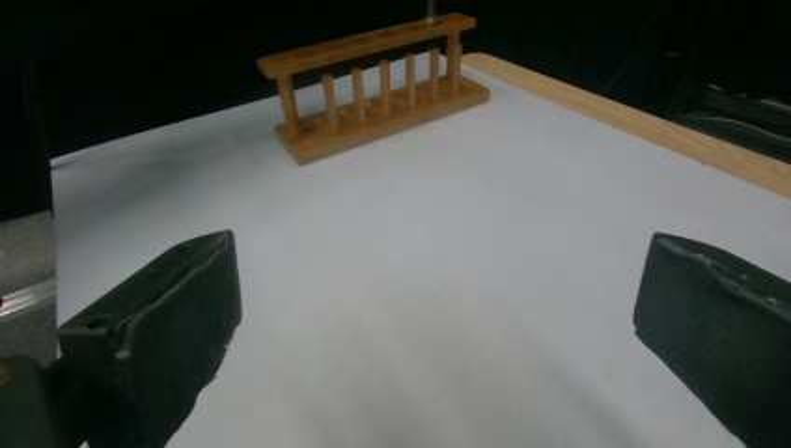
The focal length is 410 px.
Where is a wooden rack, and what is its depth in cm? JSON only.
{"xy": [319, 135], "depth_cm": 40.9}
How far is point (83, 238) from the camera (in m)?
0.33
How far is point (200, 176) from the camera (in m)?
0.39
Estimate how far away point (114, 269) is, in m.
0.30
